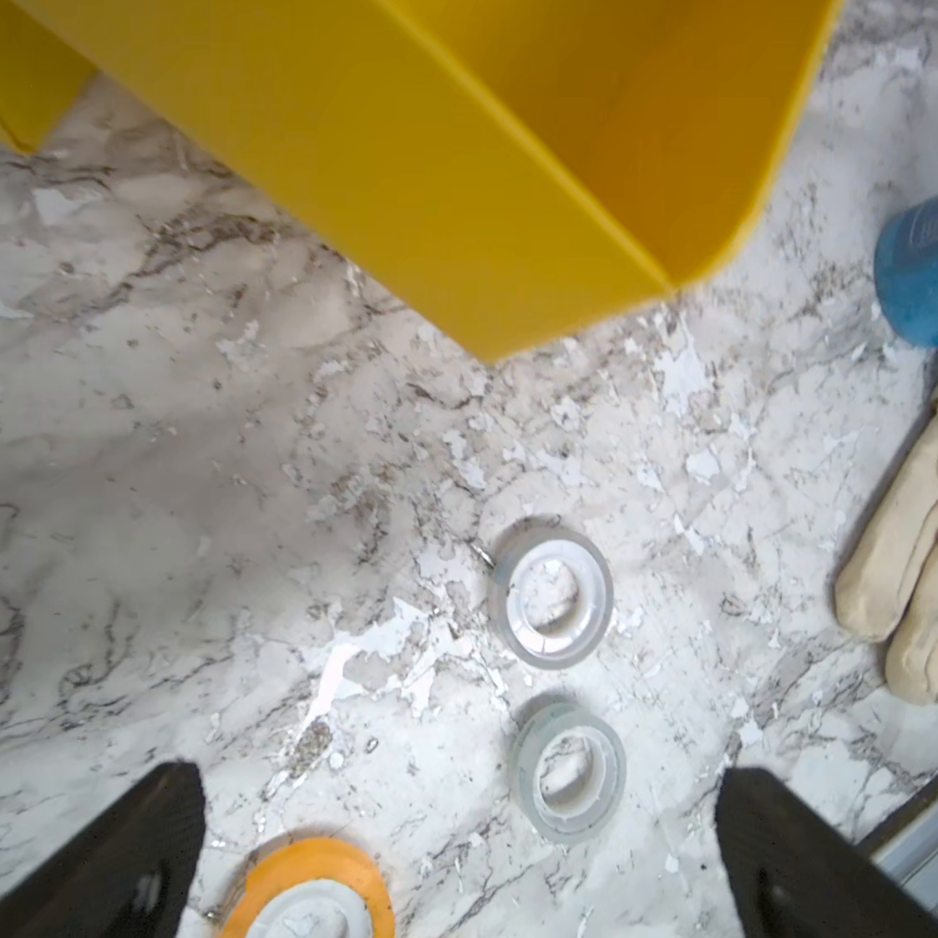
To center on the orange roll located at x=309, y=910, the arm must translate left.
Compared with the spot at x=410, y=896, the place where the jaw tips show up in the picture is higher.
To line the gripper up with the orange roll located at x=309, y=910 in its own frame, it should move 1.9in left and 4.3in down.
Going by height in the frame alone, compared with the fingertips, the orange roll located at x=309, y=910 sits lower.
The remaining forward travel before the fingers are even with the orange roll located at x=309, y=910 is 1.5in.
